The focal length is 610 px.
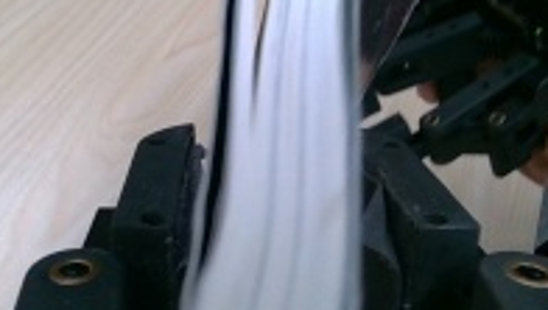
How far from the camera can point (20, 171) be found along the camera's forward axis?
333 millimetres

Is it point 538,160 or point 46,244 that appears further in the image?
point 46,244

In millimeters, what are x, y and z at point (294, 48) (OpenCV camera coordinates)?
(3, -14, 80)

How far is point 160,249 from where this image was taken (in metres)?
0.077

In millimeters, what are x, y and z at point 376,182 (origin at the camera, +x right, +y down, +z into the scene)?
(15, 4, 95)

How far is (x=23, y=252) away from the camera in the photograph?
30.3 centimetres

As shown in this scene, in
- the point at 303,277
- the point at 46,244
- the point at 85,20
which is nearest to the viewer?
the point at 303,277

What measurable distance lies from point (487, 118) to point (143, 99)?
0.229 metres

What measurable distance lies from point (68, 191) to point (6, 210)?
3.4cm

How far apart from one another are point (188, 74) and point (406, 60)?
179 mm

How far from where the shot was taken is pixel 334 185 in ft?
0.240

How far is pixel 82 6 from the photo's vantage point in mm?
427

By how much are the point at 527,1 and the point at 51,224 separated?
9.75 inches

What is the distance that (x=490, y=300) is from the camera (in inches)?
2.85

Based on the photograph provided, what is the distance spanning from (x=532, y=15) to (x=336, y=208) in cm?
19.5

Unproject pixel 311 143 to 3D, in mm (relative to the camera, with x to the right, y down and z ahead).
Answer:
(4, -1, 75)

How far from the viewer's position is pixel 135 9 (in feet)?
1.427

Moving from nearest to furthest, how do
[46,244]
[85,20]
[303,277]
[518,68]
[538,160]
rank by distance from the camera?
1. [303,277]
2. [518,68]
3. [538,160]
4. [46,244]
5. [85,20]

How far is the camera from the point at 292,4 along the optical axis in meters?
0.082

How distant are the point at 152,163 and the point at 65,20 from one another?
1.176 feet

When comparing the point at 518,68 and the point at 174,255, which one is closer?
the point at 174,255

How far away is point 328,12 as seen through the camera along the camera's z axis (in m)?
0.082

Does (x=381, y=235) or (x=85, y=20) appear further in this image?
(x=85, y=20)
